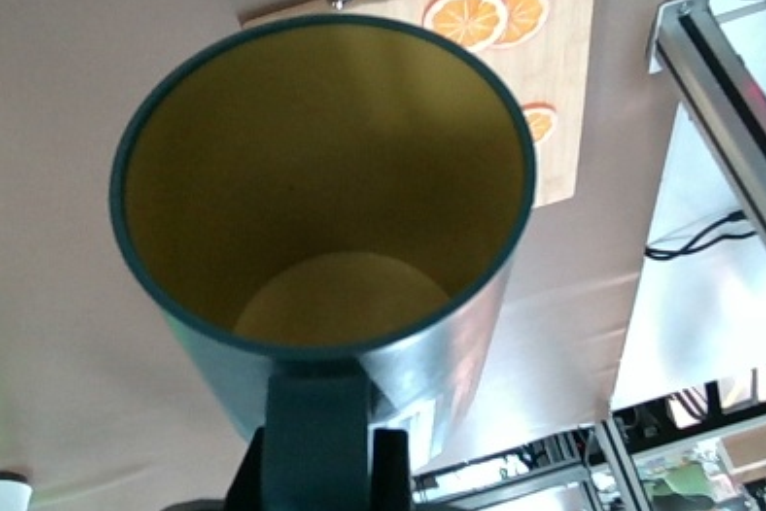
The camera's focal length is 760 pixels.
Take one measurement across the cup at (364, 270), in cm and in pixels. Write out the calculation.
True size ≈ 10.0 cm
Edge pixels: (246, 31), (444, 432)
Apparent size = √((444 − 246)² + (432 − 31)²) = 447 px
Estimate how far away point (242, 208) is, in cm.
18.9
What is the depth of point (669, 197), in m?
0.845
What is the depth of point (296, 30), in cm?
16.4
